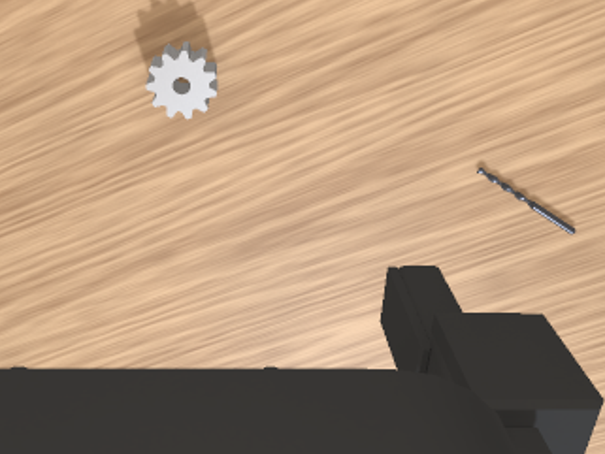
Query: At what distance from the camera does pixel (172, 304) appear, in m? Number only.
Result: 0.30
Query: I'm checking: the gear at (181, 91) further than 0.1 meters from the camera?
Result: yes
Query: What distance separates pixel (470, 49) from the camera, in m? Number only.
Result: 0.25
Query: How much distance lies between pixel (234, 81) and the gear at (181, 91), point to point, in m? Number only.
Result: 0.02
